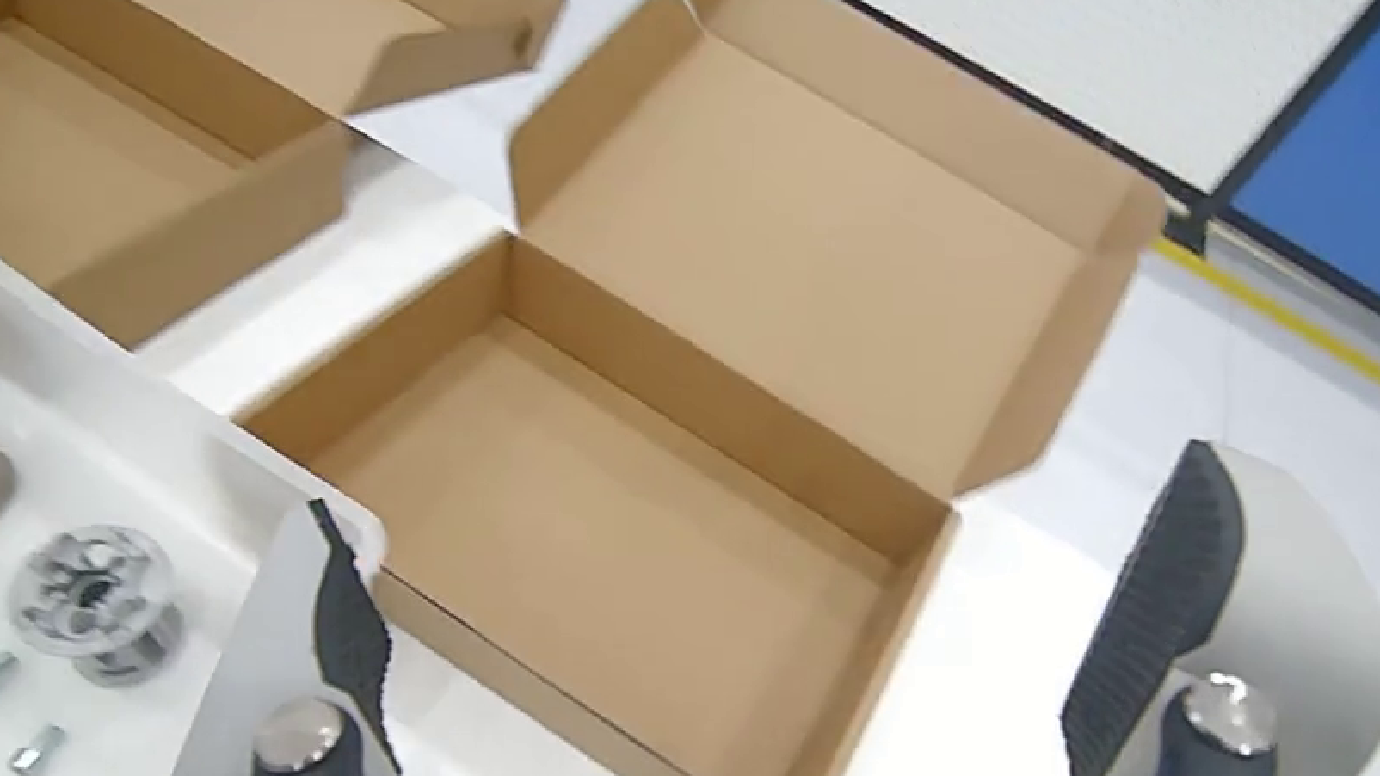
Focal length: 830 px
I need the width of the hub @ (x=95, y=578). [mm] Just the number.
68

